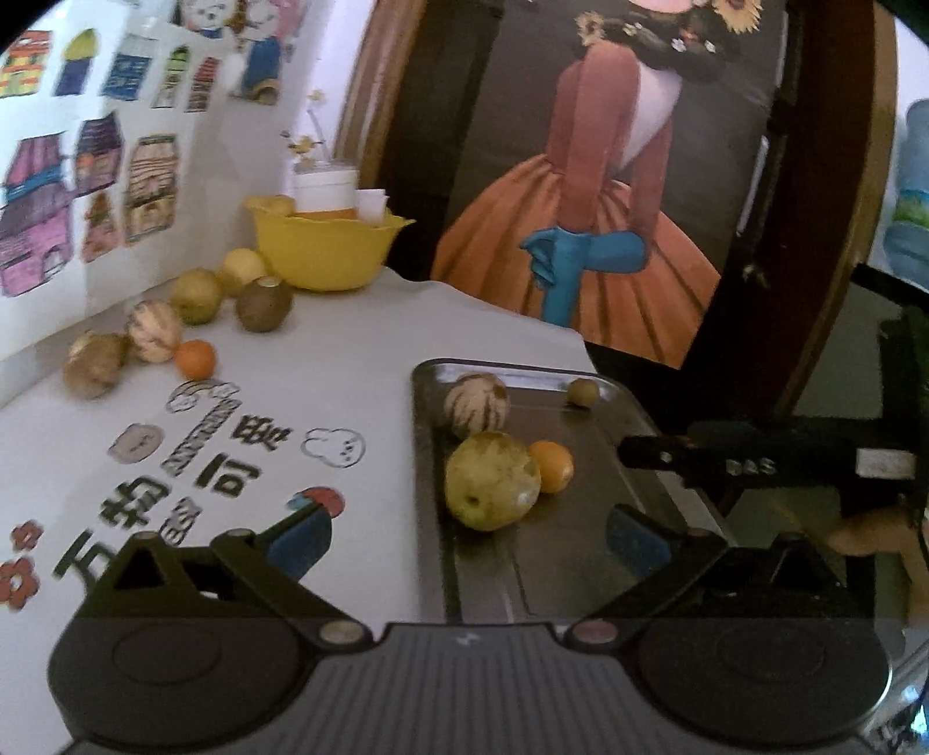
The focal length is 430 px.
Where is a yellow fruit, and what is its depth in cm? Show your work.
Pixel: (556, 462)
Opposite edges: (545, 441), (562, 490)
Size in the image = sqrt((562 - 545)**2 + (490 - 441)**2) = 52 px
True size ~ 3.2 cm
Distance = focal length * true size / size in the image = 430 * 3.2 / 52 = 26.5 cm
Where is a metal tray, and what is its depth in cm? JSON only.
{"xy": [546, 567], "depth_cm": 22.0}
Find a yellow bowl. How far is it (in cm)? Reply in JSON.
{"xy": [317, 255], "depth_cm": 44.5}
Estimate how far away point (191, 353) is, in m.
0.271
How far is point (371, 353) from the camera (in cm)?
39.3
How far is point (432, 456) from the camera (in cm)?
26.9
